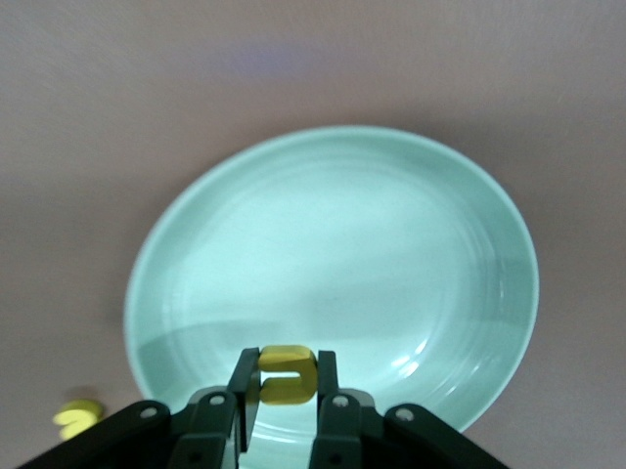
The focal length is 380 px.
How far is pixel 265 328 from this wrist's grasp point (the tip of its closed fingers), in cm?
4.2

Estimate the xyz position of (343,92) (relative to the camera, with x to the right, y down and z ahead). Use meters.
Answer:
(0.013, -0.064, 0.167)

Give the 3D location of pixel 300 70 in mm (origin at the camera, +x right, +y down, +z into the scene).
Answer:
(-6, -71, 162)

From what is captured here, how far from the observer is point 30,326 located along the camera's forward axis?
19.2 centimetres

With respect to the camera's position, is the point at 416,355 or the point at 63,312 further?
the point at 416,355

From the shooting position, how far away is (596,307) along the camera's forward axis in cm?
22.4

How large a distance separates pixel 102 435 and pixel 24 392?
150 mm

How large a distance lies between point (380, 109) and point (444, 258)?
82 mm

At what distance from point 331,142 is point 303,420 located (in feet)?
0.54

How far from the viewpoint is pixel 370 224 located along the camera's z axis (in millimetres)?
186

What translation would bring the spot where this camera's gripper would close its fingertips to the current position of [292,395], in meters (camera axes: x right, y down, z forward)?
(0.002, 0.003, -0.015)

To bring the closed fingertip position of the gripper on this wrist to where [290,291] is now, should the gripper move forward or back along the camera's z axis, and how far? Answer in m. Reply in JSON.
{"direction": "forward", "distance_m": 0.031}

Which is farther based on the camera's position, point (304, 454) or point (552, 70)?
point (304, 454)

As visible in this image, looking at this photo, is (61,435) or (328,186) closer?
(328,186)

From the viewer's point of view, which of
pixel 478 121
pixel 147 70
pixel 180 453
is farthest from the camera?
pixel 478 121

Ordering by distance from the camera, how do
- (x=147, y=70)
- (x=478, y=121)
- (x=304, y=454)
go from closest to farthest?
(x=147, y=70)
(x=478, y=121)
(x=304, y=454)

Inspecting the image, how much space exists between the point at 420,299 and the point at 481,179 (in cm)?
7.3

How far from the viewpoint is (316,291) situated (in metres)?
0.20

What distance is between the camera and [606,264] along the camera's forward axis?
0.21m

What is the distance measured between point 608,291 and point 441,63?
16.9cm

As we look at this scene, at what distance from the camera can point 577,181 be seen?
0.19 meters

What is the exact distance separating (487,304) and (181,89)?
184 mm

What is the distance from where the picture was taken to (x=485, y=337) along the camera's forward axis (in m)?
0.21

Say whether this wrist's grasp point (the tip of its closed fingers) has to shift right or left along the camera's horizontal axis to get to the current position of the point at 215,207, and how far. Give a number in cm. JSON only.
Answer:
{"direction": "left", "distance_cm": 3.4}

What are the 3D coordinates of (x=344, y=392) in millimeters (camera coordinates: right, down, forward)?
(10, 51, 124)

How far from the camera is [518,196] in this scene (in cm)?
19.4

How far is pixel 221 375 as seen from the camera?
20.6 cm
